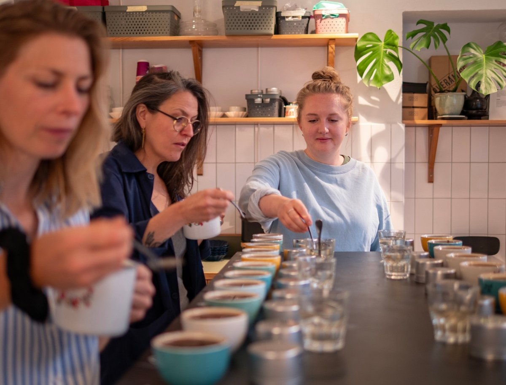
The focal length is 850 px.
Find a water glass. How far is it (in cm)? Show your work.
Position in the image: (452, 309)
Opposite edges: (450, 279), (452, 343)
Size in the image = √((452 - 450)² + (343 - 279)²) = 64 px
True size ≈ 9.3 cm
Distance from the camera = focal length × true size / size in the image = 850 × 9.3 / 64 = 123.5 cm
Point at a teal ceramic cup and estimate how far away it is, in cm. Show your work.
Position in the image: (235, 301)
Opposite edges: (204, 294), (260, 306)
Size in the image = √((260 - 204)² + (306 - 294)²) = 57 px
True size ≈ 8.7 cm
Distance from the camera = focal length × true size / size in the image = 850 × 8.7 / 57 = 129.7 cm
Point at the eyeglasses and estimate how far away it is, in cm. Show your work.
Position in the image: (182, 122)
Opposite edges: (152, 109), (200, 129)
Size in the image = √((200 - 152)² + (129 - 109)²) = 52 px
True size ≈ 12.0 cm
Distance from the camera = focal length × true size / size in the image = 850 × 12.0 / 52 = 196.2 cm
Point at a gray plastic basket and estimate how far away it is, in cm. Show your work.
Position in the image: (142, 20)
Opposite edges: (106, 20), (178, 20)
Size in the image = 178 - 106 = 72 px
True size ≈ 24.8 cm
Distance from the camera = focal length × true size / size in the image = 850 × 24.8 / 72 = 292.8 cm
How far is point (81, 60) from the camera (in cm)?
121.4
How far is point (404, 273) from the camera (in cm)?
158.1
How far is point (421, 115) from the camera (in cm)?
299.0
